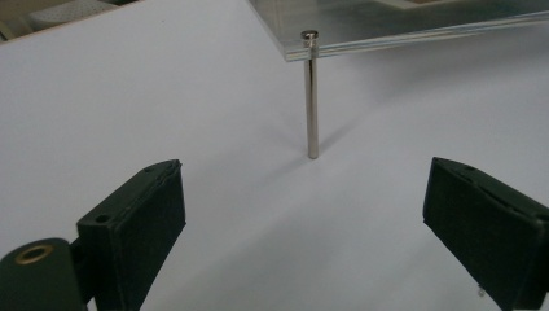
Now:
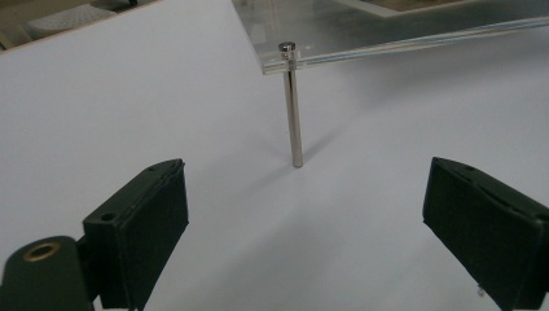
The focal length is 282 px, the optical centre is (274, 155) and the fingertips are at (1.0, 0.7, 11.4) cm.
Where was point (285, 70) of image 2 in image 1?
[306, 58]
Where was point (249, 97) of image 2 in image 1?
[263, 89]
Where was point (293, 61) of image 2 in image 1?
[315, 49]
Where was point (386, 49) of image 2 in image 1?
[409, 39]
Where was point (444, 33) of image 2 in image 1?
[468, 23]
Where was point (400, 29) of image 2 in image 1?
[422, 19]
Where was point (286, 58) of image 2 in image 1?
[308, 47]
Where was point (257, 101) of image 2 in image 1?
[271, 93]
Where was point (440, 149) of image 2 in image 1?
[446, 147]
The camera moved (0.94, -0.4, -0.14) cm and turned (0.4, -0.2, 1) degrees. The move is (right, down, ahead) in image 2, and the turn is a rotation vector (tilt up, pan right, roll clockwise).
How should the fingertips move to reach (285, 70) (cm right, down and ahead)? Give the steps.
In image 1: (306, 58)
Lens distortion: small
With the camera's turn undone = (306, 58) rotated by (-0.4, 0.2, -1) degrees = (305, 60)
Parallax in x = 305 - 285 = 20 px
Pixels from centre = 305 - 274 = 31 px
Depth = (focal length * move right - pixels from centre * move ahead) / parallax = (282 * 0.94 - 31 * (-0.14)) / 20 = (265.08 - (-4.34)) / 20 = 269.42 / 20 = 13.5 cm
Right of the camera = (x - centre x) * depth / focal length = (285 - 274) * 13.5 / 282 = 0.5 cm
Down from the camera = (y - centre y) * depth / focal length = (70 - 155) * 13.5 / 282 = -4.1 cm
From the fingertips = (right, down, depth) - fingertips = (0.5, -4.1, 13.5) - (1.0, 0.7, 11.4) = (-0.5, -4.8, 2.1) cm
Would the fingertips close on that exact spot? no
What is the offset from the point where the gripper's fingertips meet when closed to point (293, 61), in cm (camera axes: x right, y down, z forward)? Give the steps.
In image 1: (315, 49)
Lens distortion: small
With the camera's turn undone = (315, 49) rotated by (-0.4, 0.2, -1) degrees = (314, 50)
Parallax in x = 314 - 293 = 21 px
Pixels from centre = 314 - 274 = 40 px
Depth = (focal length * move right - pixels from centre * move ahead) / parallax = (282 * 0.94 - 40 * (-0.14)) / 21 = (265.08 - (-5.6)) / 21 = 270.68 / 21 = 12.9 cm
Right of the camera = (x - centre x) * depth / focal length = (293 - 274) * 12.9 / 282 = 0.9 cm
Down from the camera = (y - centre y) * depth / focal length = (61 - 155) * 12.9 / 282 = -4.3 cm
From the fingertips = (right, down, depth) - fingertips = (0.9, -4.3, 12.9) - (1.0, 0.7, 11.4) = (-0.1, -5.0, 1.5) cm
Would the fingertips close on that exact spot? no
